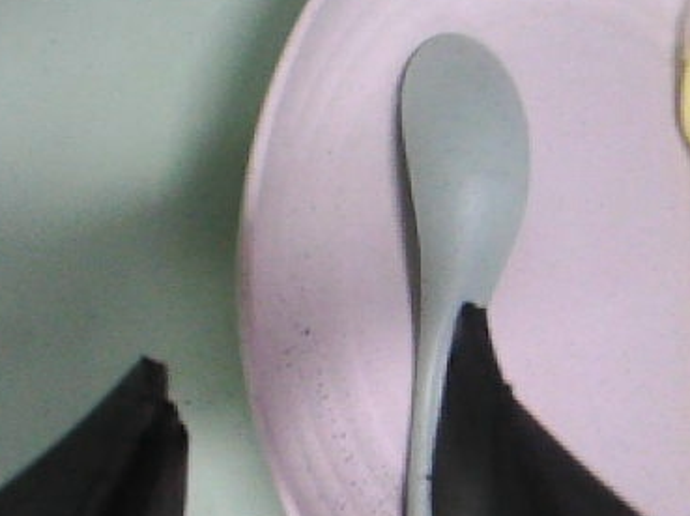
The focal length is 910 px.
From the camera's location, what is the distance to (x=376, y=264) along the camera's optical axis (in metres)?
0.217

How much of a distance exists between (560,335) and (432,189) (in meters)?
0.062

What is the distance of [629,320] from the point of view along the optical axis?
0.858 ft

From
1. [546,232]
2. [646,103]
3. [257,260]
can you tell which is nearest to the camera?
[257,260]

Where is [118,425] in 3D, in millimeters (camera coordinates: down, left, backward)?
(18, 25, -101)

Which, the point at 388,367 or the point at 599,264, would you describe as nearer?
the point at 388,367

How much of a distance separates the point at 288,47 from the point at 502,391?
0.092m

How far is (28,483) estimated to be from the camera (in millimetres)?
90

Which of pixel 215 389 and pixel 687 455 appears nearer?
pixel 215 389

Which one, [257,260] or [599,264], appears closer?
[257,260]

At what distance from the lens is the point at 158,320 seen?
19.8 cm

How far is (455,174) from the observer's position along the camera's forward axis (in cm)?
21.5

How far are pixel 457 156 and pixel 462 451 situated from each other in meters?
0.109

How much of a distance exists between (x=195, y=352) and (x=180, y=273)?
0.018m

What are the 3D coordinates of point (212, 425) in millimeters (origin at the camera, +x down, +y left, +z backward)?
(37, 29, -203)

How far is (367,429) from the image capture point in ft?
0.708

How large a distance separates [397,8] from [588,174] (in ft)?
0.255

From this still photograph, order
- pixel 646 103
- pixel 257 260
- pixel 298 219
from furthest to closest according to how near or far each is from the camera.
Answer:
pixel 646 103, pixel 298 219, pixel 257 260

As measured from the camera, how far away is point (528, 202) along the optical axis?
245 millimetres

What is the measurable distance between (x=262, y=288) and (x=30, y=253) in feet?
0.157

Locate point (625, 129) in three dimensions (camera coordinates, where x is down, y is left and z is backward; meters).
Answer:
(-0.037, -0.080, -0.263)

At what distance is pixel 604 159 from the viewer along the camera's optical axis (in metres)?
0.259

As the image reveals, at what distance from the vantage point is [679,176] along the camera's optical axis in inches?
10.79
